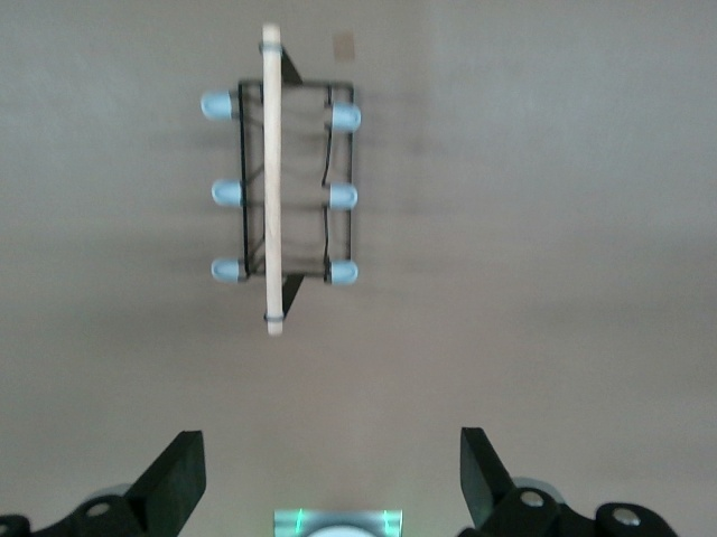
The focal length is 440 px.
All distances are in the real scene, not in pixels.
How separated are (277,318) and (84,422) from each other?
16.62 inches

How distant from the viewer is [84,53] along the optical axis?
484 millimetres

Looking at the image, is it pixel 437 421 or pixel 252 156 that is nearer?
pixel 252 156

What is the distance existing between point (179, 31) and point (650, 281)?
0.651 meters

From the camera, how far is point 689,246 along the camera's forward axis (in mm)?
553

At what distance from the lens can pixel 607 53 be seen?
49.4cm

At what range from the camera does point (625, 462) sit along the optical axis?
2.084 ft

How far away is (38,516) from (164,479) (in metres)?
0.732

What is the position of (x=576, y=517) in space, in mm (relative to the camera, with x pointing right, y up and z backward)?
(53, -60, -106)

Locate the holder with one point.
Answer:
(286, 190)

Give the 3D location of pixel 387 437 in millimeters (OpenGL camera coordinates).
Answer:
(36, -235, -617)

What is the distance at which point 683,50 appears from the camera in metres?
0.495

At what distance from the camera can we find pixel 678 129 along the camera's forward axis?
51.7cm

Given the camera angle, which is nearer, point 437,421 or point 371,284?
point 371,284

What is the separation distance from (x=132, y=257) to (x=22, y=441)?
12.78 inches

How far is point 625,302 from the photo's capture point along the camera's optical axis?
57.2 centimetres

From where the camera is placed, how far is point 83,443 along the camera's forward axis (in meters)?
0.610

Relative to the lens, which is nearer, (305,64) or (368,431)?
(305,64)
